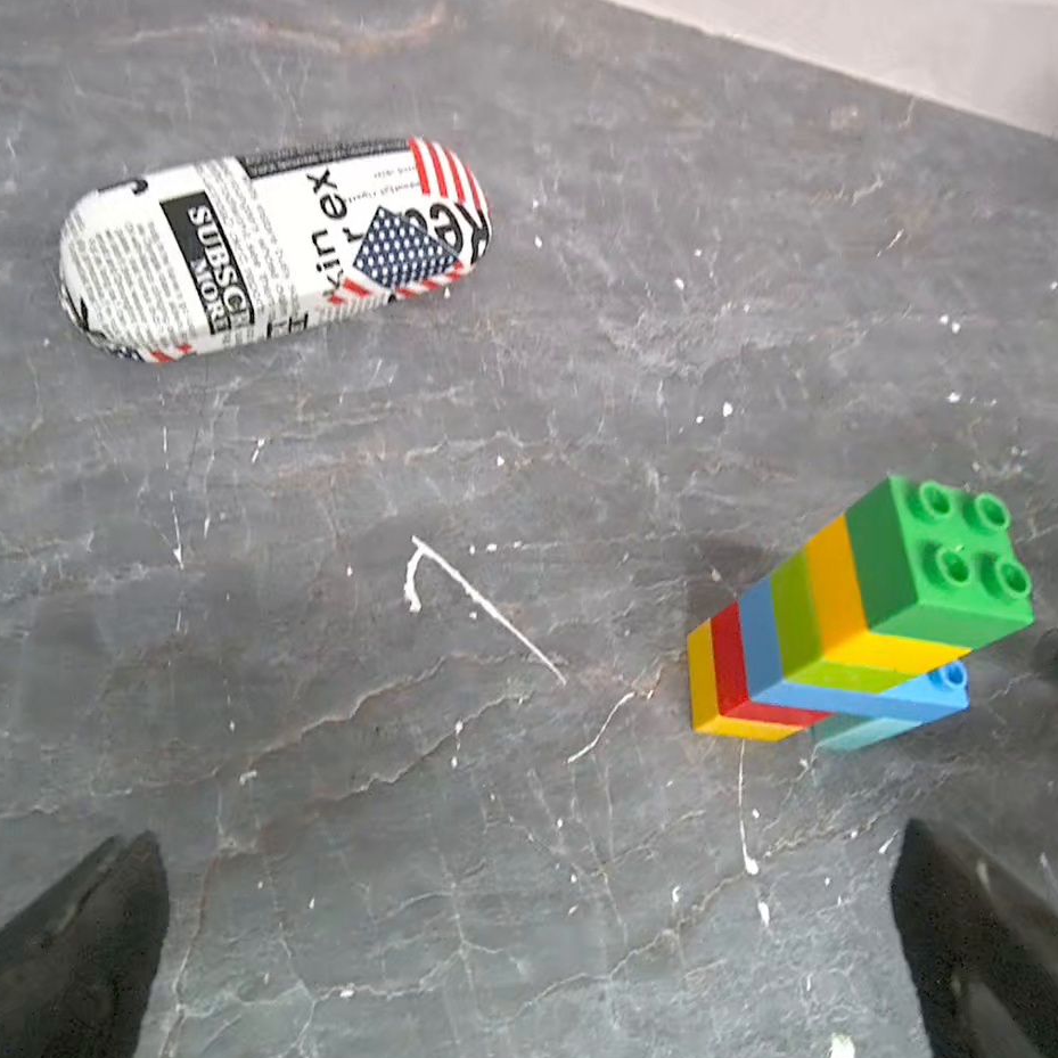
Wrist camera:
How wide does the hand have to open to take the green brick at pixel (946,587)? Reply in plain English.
Something like 1.4 in.
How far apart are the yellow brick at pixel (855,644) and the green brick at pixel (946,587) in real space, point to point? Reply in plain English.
1.1 in or so.
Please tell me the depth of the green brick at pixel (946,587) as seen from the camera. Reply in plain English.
Roughly 6.8 in from the viewpoint.
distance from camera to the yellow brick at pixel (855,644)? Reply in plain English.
Estimated at 7.6 in.
